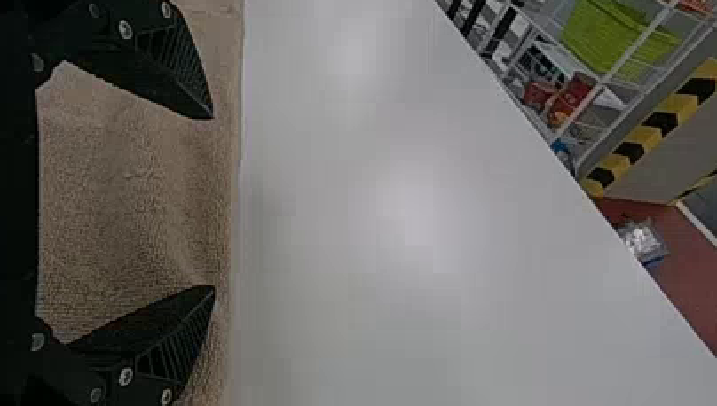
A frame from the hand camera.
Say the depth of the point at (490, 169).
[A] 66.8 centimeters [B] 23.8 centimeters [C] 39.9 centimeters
C
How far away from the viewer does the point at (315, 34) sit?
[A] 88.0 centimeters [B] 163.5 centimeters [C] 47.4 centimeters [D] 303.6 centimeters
C
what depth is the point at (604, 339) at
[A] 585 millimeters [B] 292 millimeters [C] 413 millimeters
B
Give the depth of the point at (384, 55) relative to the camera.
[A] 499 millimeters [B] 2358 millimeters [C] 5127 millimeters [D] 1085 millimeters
A
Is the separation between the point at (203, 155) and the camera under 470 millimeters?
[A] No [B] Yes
B
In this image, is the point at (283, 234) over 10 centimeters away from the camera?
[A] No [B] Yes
B
